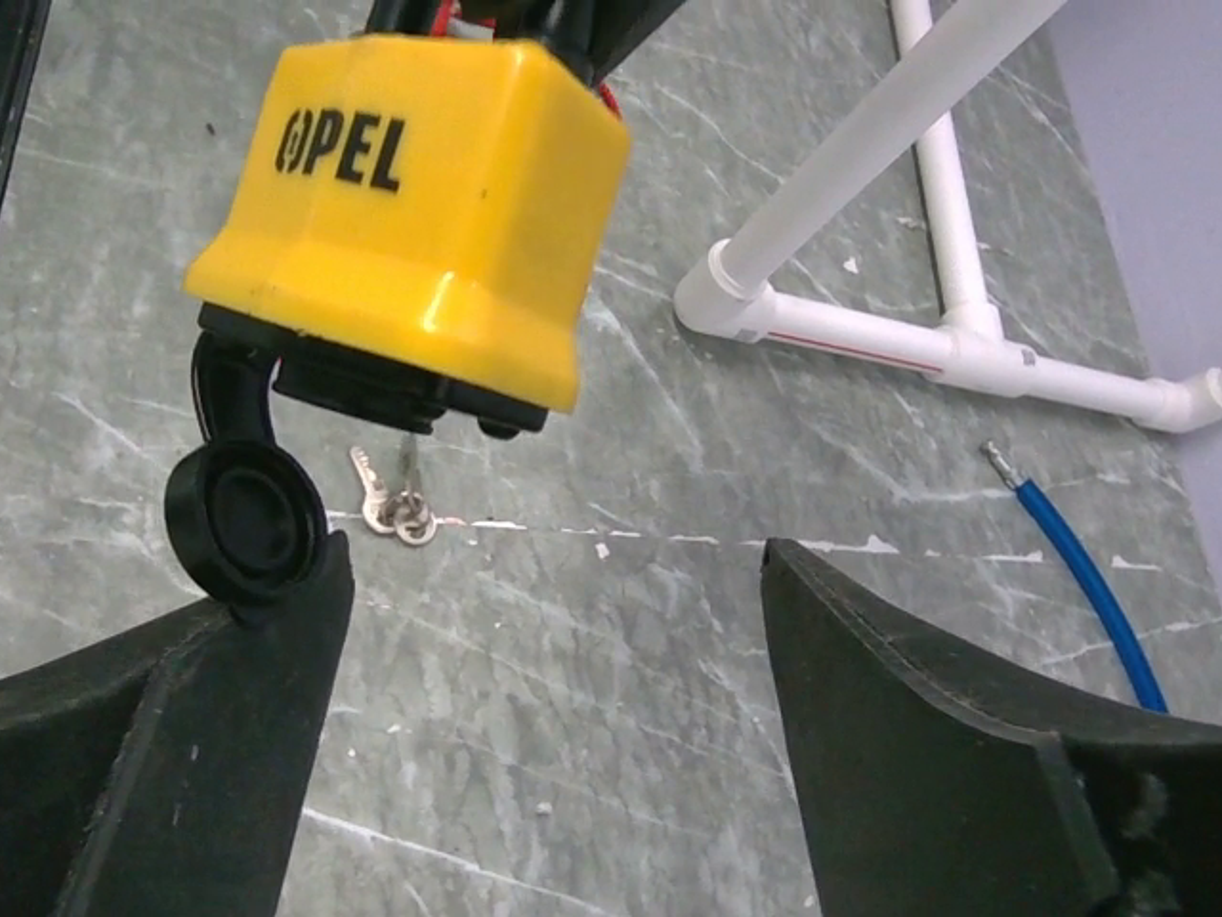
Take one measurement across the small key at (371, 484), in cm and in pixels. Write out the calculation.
Real span ≈ 3.5 cm
Endpoints: (365, 453), (382, 533)
Span in the image = √((382 - 365)² + (533 - 453)²) = 82 px
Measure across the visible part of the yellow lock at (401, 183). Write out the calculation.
Real span ≈ 4.4 cm
Endpoints: (255, 139), (599, 244)
Span in the image = √((599 - 255)² + (244 - 139)²) = 360 px
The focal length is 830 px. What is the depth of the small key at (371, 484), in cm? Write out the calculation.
Depth = focal length · real span / span in the image = 830 · 3.5 / 82 = 35.4 cm
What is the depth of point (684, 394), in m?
0.428
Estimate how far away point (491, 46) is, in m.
0.082
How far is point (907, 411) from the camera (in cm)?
48.9
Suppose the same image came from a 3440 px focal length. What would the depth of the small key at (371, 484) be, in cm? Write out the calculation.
Depth = focal length · real span / span in the image = 3440 · 3.5 / 82 = 146.8 cm
